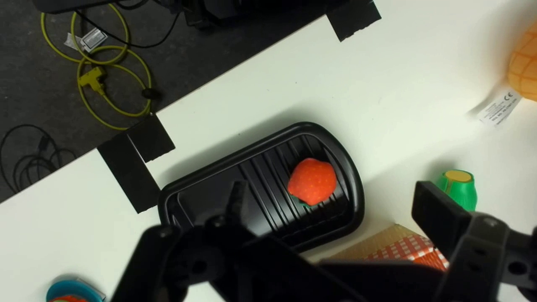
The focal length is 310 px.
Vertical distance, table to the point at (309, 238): 2.6 cm
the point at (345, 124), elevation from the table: 0.0 cm
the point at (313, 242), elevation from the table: 3.1 cm
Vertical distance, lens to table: 37.4 cm
